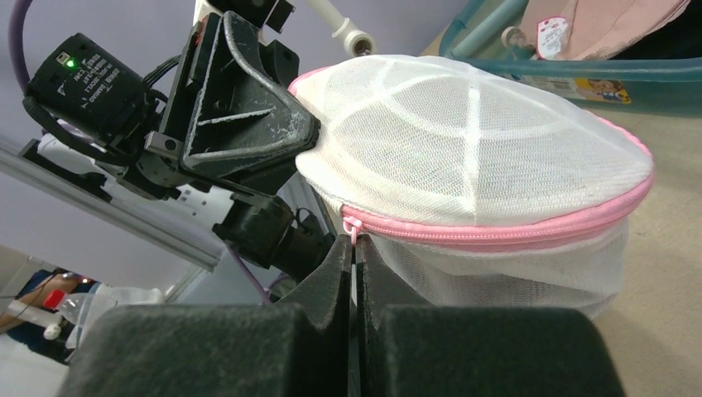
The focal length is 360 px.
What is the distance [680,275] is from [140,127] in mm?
392

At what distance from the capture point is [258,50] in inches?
8.41

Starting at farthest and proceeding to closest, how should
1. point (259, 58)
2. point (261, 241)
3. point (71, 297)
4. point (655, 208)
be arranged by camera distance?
point (71, 297)
point (261, 241)
point (655, 208)
point (259, 58)

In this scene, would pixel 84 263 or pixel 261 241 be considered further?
pixel 84 263

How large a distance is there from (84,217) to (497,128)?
915 mm

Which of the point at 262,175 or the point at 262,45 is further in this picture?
the point at 262,45

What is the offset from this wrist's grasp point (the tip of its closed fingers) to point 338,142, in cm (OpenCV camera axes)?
(-0.7, -4.1, 0.1)

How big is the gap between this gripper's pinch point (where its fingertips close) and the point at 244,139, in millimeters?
81

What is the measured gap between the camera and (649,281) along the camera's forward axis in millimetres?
252

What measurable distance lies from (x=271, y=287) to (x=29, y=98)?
1.362 feet

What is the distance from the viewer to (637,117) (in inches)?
12.63

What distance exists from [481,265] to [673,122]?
0.287m

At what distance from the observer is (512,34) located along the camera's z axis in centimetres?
43.2

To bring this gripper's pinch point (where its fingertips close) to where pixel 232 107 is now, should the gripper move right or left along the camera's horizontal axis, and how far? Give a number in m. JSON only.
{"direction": "left", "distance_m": 0.070}

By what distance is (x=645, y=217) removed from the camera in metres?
0.275

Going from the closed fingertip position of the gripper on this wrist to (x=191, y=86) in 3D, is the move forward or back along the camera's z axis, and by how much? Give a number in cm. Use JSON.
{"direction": "forward", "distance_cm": 5.5}

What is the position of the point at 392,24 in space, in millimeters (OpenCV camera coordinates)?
(66, -341, 675)

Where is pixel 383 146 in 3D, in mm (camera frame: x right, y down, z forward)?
(10, -23, 143)

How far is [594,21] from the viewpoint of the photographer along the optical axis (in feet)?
1.146

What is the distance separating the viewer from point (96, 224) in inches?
31.16

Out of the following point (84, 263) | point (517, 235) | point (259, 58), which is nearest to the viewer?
point (517, 235)

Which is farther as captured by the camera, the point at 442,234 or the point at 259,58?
the point at 259,58

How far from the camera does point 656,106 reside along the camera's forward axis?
29.8 centimetres

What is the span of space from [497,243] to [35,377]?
3.218 metres

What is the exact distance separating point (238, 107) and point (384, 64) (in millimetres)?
86

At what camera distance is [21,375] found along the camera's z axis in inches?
88.58

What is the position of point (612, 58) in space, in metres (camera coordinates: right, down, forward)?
(0.231, -0.133, 0.322)
